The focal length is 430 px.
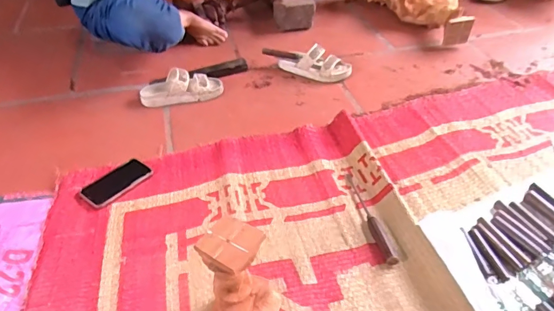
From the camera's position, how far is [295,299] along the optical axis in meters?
0.733

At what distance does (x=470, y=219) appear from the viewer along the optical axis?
0.826 m

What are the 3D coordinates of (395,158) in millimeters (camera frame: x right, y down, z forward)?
(274, 7, 990)

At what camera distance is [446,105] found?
1.120 m

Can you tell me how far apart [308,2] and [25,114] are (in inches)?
37.55

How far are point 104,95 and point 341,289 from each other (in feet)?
2.812

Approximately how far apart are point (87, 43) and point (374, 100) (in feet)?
3.138

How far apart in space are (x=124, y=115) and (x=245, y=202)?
467 millimetres

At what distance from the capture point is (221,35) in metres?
1.414

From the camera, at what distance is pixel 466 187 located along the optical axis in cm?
90.7

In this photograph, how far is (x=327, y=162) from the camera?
3.185 ft

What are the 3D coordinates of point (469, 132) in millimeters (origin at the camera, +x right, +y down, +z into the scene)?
(467, -55, 1035)

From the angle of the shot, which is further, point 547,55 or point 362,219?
point 547,55

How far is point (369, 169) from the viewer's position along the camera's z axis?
93.1 cm

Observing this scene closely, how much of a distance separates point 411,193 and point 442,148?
0.548 feet

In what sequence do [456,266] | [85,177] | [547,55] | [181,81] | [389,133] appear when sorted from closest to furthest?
[456,266] → [85,177] → [389,133] → [181,81] → [547,55]

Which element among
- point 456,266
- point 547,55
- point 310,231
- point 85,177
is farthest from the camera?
point 547,55

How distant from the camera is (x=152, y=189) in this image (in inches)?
36.56

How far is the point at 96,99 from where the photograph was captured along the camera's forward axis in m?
1.191

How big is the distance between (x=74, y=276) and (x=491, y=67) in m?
1.204

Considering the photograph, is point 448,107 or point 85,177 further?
point 448,107

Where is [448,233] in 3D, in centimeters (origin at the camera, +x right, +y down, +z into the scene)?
(31.7, 14.5, 78.8)

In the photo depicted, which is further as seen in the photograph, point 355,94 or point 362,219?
point 355,94
